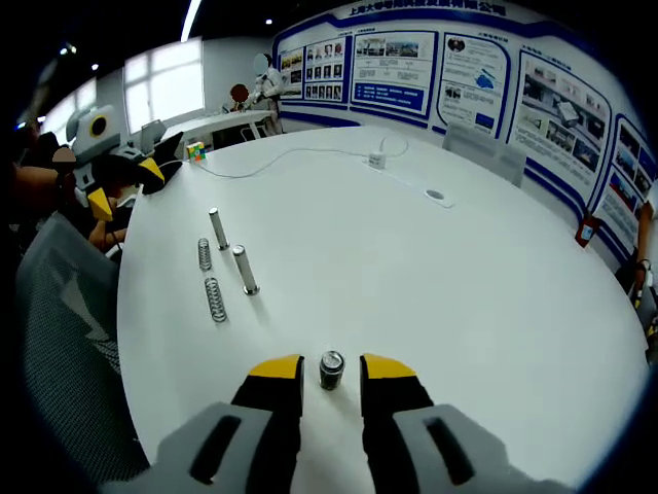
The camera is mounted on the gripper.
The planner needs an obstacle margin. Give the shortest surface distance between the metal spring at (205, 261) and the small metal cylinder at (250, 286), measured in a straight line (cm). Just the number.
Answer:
6.5
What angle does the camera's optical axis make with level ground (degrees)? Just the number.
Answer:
41
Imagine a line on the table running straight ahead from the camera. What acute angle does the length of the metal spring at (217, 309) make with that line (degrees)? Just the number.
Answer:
32
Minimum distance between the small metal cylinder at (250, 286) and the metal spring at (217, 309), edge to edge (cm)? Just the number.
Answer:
2.5
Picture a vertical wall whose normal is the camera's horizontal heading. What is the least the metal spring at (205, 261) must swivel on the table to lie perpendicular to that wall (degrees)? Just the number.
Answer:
24
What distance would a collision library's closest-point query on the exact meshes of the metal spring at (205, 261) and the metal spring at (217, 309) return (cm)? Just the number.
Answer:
3.2
